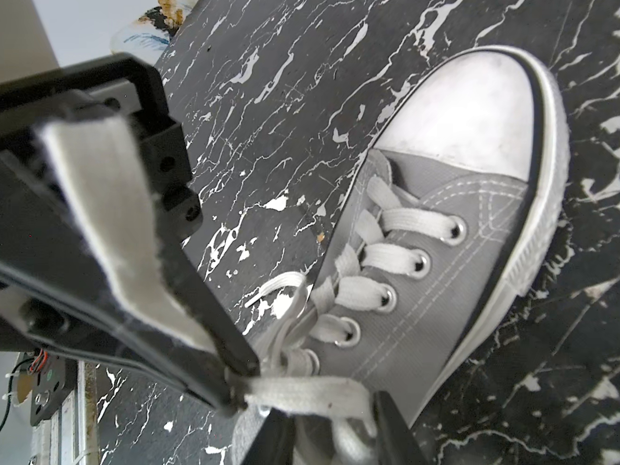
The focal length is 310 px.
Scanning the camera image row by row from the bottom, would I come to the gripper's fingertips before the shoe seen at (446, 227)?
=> yes
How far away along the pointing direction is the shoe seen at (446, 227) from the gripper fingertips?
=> 1.4 inches
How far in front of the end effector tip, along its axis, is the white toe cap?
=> 2.4 inches
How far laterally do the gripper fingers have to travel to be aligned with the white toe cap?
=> 1.7 inches to the right
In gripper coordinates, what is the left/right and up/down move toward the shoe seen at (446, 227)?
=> 1.3 inches to the right; 1.6 inches up
